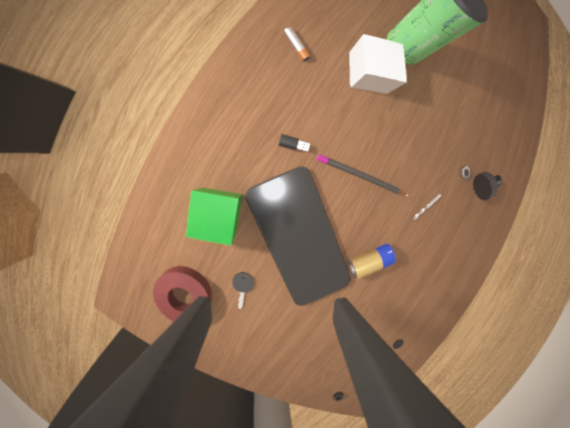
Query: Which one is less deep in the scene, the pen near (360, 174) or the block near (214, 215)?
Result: Looking at the pen near (360, 174) and the block near (214, 215), the camera sits closer to the block.
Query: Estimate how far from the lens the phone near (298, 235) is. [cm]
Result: The camera is separated from the phone near (298, 235) by 26.0 cm.
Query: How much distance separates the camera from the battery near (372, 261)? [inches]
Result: The z-distance from the camera to the battery near (372, 261) is 10.1 in.
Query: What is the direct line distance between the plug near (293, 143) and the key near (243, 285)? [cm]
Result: A string stretched from the plug near (293, 143) to the key near (243, 285) would measure 16.6 cm.
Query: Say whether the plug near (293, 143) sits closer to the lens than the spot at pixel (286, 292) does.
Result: Yes.
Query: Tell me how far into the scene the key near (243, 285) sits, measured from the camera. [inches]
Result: Looking through the camera, the key near (243, 285) is about 10.6 in away.
